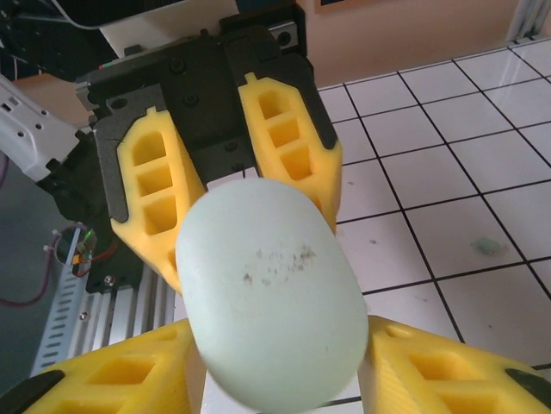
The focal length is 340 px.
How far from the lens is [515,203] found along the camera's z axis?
16.19 inches

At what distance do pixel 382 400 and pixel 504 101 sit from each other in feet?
1.97

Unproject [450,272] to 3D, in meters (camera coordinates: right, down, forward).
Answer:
(0.193, 0.068, 0.372)

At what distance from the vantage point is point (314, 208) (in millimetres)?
90

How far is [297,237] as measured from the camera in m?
0.08

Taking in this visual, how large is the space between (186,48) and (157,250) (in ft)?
0.25

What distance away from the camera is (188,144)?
0.15 meters

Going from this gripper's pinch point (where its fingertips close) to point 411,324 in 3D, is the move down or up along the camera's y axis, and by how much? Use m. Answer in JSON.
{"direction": "down", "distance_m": 0.082}

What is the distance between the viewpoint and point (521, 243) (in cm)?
37.8

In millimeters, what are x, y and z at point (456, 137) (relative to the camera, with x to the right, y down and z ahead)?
(266, -107, 495)

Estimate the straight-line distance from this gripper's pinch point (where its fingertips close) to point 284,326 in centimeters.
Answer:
2.2

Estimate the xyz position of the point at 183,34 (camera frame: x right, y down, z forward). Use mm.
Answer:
(-36, -70, 134)

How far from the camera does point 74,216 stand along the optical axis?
396mm

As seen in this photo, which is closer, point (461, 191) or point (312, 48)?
point (461, 191)

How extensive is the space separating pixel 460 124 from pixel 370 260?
277 mm

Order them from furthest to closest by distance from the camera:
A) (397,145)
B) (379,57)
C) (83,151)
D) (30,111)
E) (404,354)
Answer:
(379,57) > (397,145) > (83,151) > (30,111) > (404,354)

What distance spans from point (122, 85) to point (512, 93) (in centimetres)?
60.9

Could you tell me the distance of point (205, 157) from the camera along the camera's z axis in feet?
0.53

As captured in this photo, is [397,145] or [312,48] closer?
[397,145]

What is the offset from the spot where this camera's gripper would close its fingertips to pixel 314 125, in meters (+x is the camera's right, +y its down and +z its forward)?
(0.011, -0.063, 0.020)

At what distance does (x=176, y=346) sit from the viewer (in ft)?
0.24

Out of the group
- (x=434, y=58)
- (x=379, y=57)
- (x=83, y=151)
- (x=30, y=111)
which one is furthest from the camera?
(x=379, y=57)

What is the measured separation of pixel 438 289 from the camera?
1.194 ft

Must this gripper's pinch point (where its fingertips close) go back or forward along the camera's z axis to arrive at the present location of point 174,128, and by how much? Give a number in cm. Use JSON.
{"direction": "forward", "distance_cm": 2.0}

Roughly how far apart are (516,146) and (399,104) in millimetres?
183

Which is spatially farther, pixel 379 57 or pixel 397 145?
pixel 379 57

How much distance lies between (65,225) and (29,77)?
0.995ft
